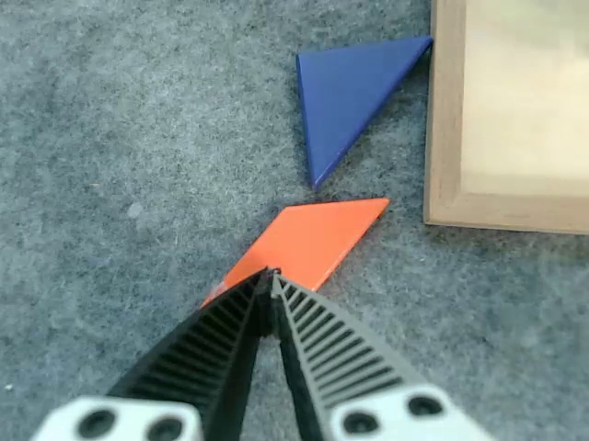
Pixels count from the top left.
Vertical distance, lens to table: 5.5 in
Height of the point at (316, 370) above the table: 2.1 in
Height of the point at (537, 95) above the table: 0.0 in
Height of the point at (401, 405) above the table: 2.4 in
